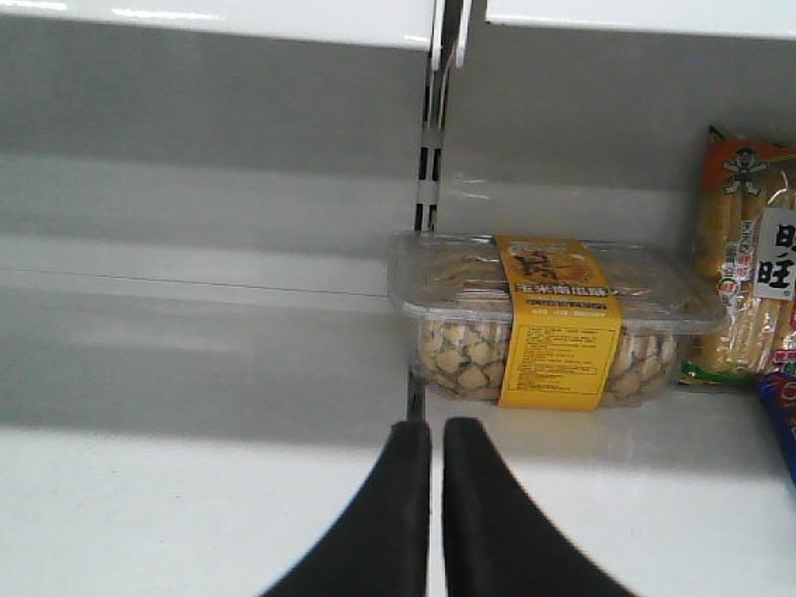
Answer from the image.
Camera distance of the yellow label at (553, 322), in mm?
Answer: 464 millimeters
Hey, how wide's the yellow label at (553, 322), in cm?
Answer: 7.3 centimeters
